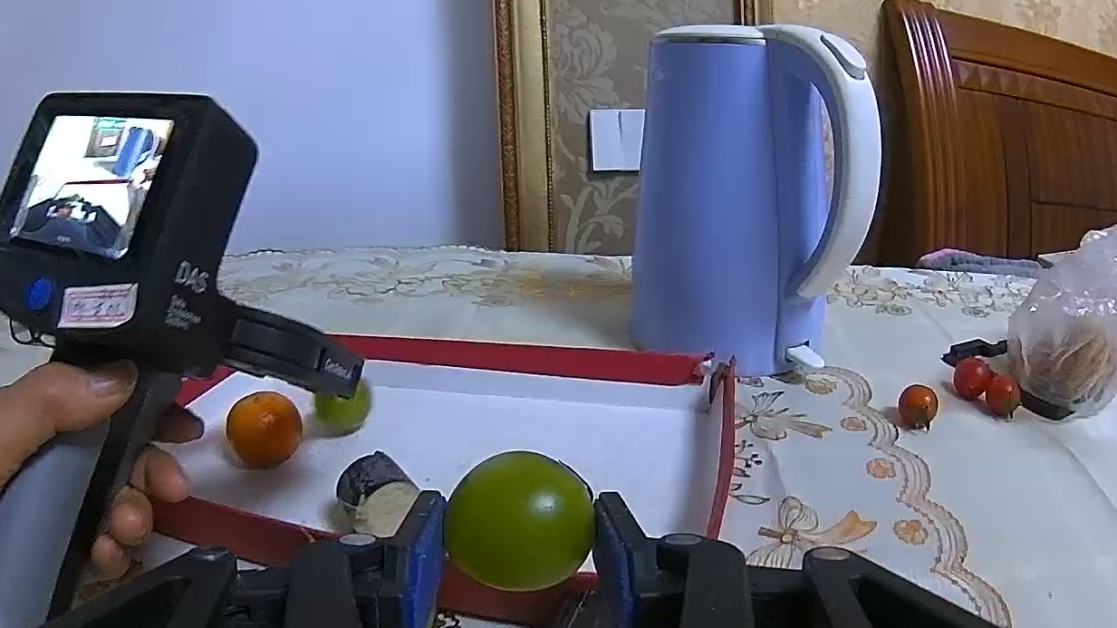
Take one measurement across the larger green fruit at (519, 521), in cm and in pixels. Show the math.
Physical span ≈ 2.9 cm
Opposite edges: (519, 450), (519, 591)
Apparent span = 591 - 450 = 141 px
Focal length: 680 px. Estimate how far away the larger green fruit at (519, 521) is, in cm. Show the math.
Depth = focal length × physical span / apparent span = 680 × 2.9 / 141 = 14.0 cm
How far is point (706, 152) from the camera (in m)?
0.407
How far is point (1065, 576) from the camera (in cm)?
22.5
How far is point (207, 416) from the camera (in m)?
0.406
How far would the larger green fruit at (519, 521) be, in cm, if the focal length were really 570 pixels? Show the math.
Depth = focal length × physical span / apparent span = 570 × 2.9 / 141 = 11.7 cm
